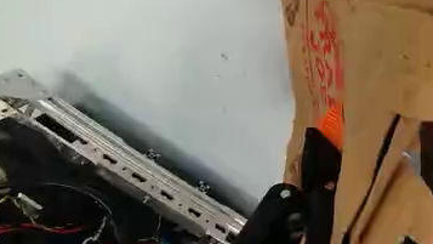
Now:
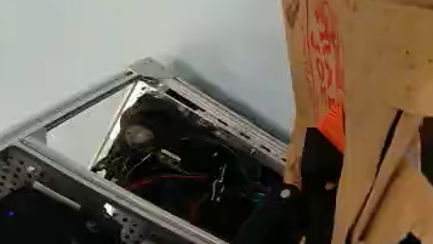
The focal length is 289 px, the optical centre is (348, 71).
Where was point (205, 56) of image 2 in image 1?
[101, 71]
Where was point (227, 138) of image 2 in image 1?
[112, 181]
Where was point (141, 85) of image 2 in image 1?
[1, 106]
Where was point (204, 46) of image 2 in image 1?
[99, 58]
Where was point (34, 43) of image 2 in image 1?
out of view
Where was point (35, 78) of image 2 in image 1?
out of view
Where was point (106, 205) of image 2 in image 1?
out of view
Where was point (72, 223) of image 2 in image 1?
out of view
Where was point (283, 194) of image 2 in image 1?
on the gripper
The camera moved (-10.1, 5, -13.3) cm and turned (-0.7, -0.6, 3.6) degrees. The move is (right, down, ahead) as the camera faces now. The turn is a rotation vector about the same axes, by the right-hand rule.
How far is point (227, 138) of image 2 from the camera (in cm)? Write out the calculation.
Match in image 1: (112, 181)
Lens distortion: small
Without the rotation = (112, 181) rotated by (0.7, 0.6, -3.6) degrees = (125, 190)
Shift in x = 125 - 227 = -102 px
Pixels from centre = 125 - 348 = -223 px
Depth = (focal length * move right - pixels from centre * move ahead) / shift = (289 * (-10.1) - (-223) * (-13.3)) / (-102) = (-2918.9 - 2965.9) / (-102) = -5884.8 / (-102) = 57.7 cm
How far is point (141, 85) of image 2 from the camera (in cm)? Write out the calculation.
Match in image 1: (1, 106)
Lens distortion: too large to triangulate
Estimated depth ~ 53.1 cm
